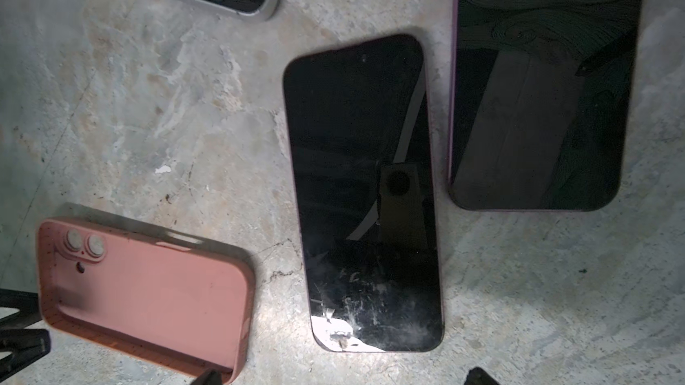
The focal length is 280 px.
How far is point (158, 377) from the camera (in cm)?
18.7
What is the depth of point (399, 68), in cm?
13.0
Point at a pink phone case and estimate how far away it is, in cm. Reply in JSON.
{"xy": [157, 299], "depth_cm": 18.0}
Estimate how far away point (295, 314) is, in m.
0.16
